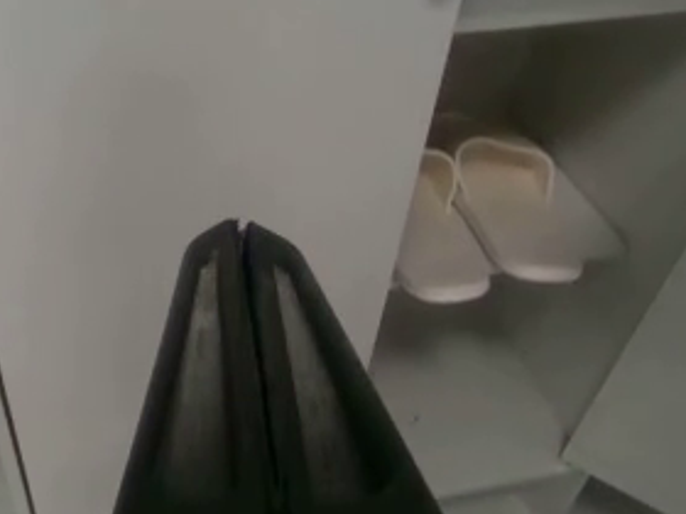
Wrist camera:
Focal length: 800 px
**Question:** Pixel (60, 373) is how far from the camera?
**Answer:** 45.8 cm

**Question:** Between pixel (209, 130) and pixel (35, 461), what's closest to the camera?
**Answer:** pixel (209, 130)

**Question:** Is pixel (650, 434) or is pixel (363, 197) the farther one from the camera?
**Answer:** pixel (650, 434)

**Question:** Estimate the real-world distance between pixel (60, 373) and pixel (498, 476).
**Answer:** 49.2 cm

